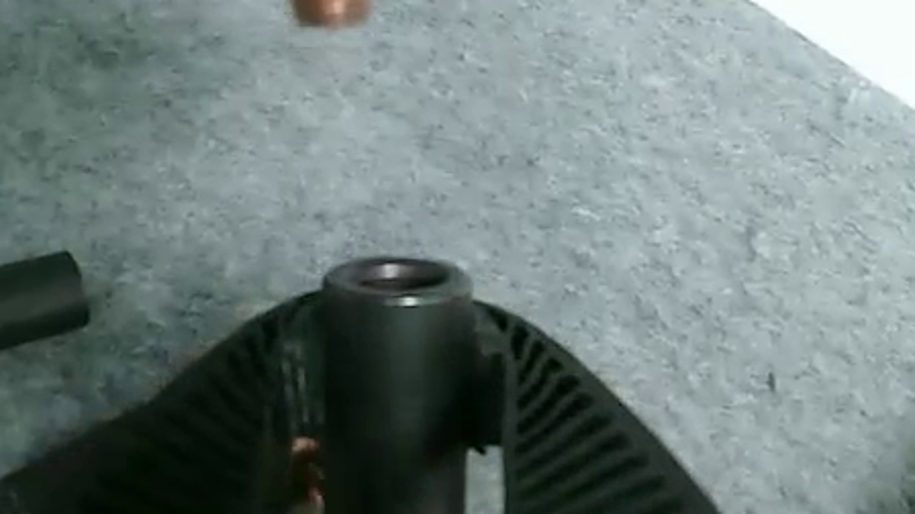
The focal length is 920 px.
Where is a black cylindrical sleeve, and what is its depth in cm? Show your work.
Location: (397, 453)
Edges: (328, 416), (465, 415)
Size in pixels = √((465 − 328)² + (416 − 415)²) = 137 px
Physical size ≈ 1.7 cm
Distance from the camera = focal length × physical size ÷ size in pixels = 920 × 1.7 ÷ 137 = 11.4 cm
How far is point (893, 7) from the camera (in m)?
0.405
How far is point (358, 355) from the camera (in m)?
0.110
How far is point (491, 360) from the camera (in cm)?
11.4
